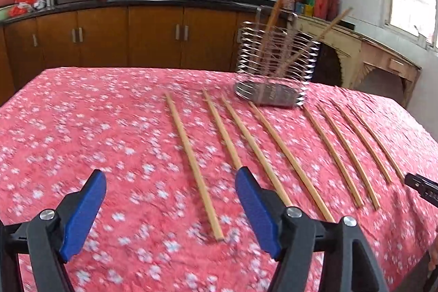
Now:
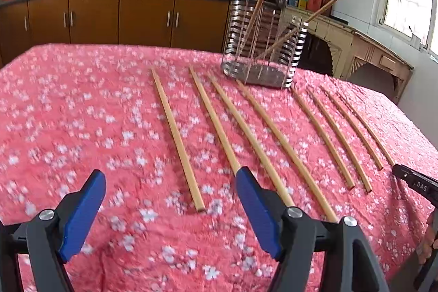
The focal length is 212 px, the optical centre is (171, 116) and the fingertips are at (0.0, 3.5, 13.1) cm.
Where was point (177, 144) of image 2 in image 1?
[195, 175]
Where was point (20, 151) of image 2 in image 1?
[43, 185]
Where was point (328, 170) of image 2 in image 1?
[338, 191]
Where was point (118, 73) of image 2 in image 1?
[133, 99]
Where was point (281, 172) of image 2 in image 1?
[293, 198]
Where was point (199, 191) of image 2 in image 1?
[217, 222]
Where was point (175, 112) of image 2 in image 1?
[192, 141]
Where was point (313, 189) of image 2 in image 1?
[323, 211]
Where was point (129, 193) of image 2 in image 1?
[154, 226]
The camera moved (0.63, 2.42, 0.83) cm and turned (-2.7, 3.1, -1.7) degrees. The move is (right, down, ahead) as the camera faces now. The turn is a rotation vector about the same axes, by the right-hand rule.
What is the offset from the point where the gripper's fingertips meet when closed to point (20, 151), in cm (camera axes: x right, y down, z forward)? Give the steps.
In image 1: (43, 185)
Lens distortion: too large to triangulate
Depth by eye ≈ 17.0 cm
Right of the camera ≈ -15.2 cm
Down from the camera ≈ 3.5 cm
Offset = (right, down, depth) - fingertips = (-15.2, 3.5, 17.0) - (0.0, 3.5, 13.1) = (-15.2, 0.0, 3.9) cm
Between the fingers? no
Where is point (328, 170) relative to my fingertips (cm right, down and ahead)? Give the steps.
In image 1: (338, 191)
Lens distortion: too large to triangulate
Depth by eye ≈ 18.8 cm
Right of the camera ≈ 18.1 cm
Down from the camera ≈ 6.3 cm
Offset = (right, down, depth) - fingertips = (18.1, 6.3, 18.8) - (0.0, 3.5, 13.1) = (18.1, 2.8, 5.7) cm
Between the fingers? no
